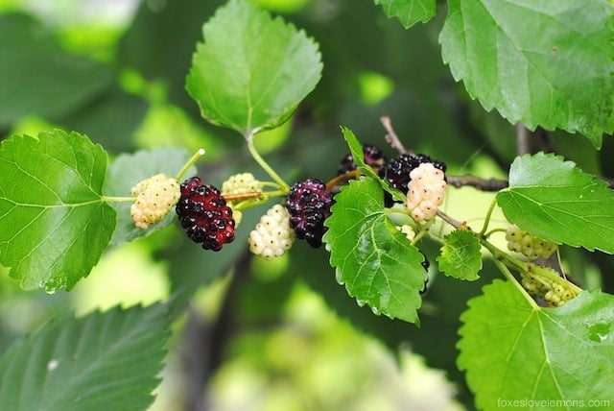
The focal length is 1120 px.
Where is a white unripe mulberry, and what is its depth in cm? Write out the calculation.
Position in the image: (425, 191)
Opposite edges: (419, 221), (431, 163)
Size in the image = sqrt((431 - 419)^2 + (221 - 163)^2) = 59 px
True size ≈ 1.6 cm
Depth = focal length * true size / size in the image = 1120 * 1.6 / 59 = 30.4 cm
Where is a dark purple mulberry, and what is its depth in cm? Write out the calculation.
Position in the image: (204, 214)
Opposite edges: (186, 180), (222, 246)
Size in the image = sqrt((222 - 186)^2 + (246 - 180)^2) = 75 px
True size ≈ 2.2 cm
Depth = focal length * true size / size in the image = 1120 * 2.2 / 75 = 32.9 cm
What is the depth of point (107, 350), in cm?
42.1
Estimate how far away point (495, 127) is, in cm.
41.8
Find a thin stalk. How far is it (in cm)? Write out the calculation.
Position in the image: (530, 267)
Opposite edges: (480, 242), (581, 291)
Size in the image = sqrt((581 - 480)^2 + (291 - 242)^2) = 112 px
True size ≈ 3.2 cm
Depth = focal length * true size / size in the image = 1120 * 3.2 / 112 = 32.0 cm
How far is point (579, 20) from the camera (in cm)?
33.7
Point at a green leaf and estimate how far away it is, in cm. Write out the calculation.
Position in the image: (374, 253)
Opposite edges: (342, 187), (411, 322)
Size in the image = sqrt((411 - 342)^2 + (322 - 187)^2) = 152 px
True size ≈ 4.2 cm
Depth = focal length * true size / size in the image = 1120 * 4.2 / 152 = 30.9 cm
